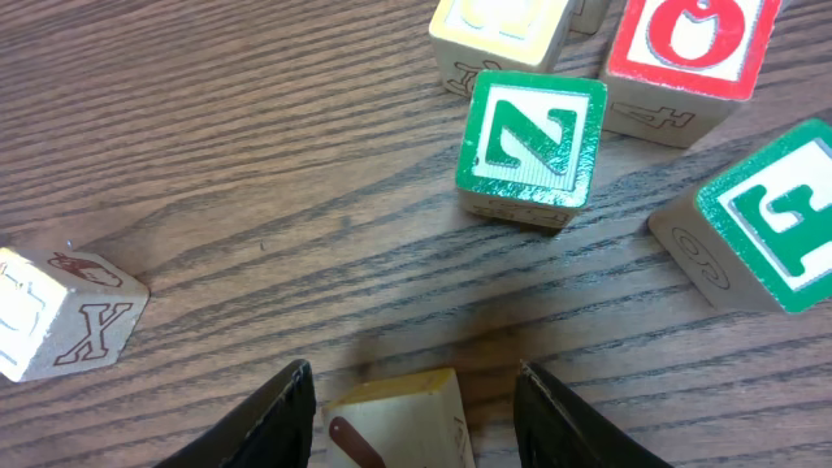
Which direction, right or left, would a robot push the green-topped block at (536, 118) to get it to the white-faced block at (73, 303)?
1) right
2) left
2
Which direction in the image, down or up, should the white-faced block at (73, 303) be moved toward the green-topped block at (536, 118)?
1) down
2) up
2
